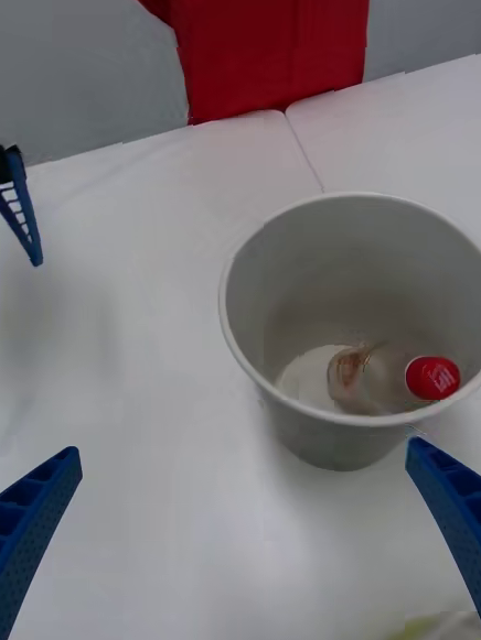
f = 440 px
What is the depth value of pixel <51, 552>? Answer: Roughly 0.445 meters
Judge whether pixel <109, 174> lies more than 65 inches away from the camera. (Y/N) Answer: N
